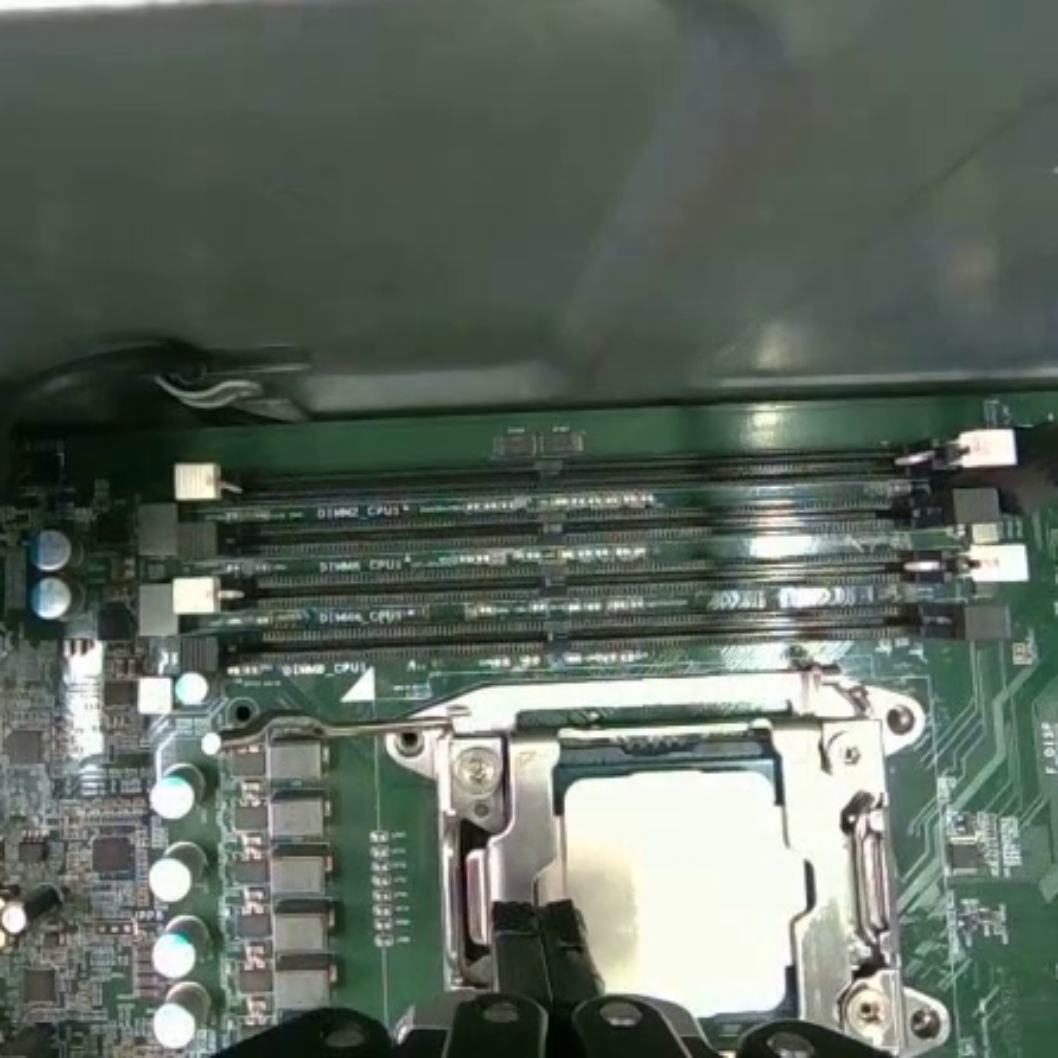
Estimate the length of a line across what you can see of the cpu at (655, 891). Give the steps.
Actual size ≈ 4.4 cm
Edge pixels: (563, 891), (805, 891)
Size in pixels = 805 - 563 = 242 px
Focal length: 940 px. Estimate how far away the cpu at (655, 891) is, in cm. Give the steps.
Depth = focal length × actual size / size in pixels = 940 × 4.4 / 242 = 17.1 cm
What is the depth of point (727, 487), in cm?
18.2
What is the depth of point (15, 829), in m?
0.18
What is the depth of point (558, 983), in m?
0.11
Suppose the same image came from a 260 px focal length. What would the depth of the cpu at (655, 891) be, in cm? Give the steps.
Depth = focal length × actual size / size in pixels = 260 × 4.4 / 242 = 4.7 cm
